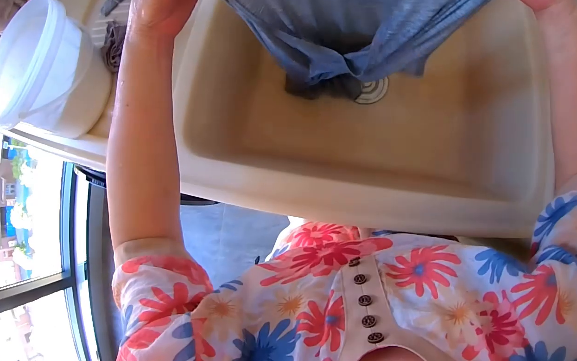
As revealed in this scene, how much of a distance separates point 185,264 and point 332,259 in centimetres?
15.6

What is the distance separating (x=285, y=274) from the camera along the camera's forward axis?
0.30 metres

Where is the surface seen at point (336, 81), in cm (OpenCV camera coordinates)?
(10.3, -21.2, 58.6)

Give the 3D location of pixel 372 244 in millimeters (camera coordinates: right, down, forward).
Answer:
(97, 77, 320)

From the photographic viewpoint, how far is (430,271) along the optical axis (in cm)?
21.7

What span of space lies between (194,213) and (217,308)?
1097 millimetres

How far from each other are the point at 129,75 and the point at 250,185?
0.21 metres

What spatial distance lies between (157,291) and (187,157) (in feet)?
0.76

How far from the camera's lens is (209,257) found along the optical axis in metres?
1.32

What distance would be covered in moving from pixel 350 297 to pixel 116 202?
0.22 metres

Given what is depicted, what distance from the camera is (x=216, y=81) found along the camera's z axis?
1.443 feet

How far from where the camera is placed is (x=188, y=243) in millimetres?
1268

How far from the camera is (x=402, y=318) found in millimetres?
186

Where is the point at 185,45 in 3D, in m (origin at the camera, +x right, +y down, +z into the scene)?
(-0.163, -0.203, 0.386)

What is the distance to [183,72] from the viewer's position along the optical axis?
1.271 feet

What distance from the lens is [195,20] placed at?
383mm

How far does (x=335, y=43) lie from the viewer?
1.447ft
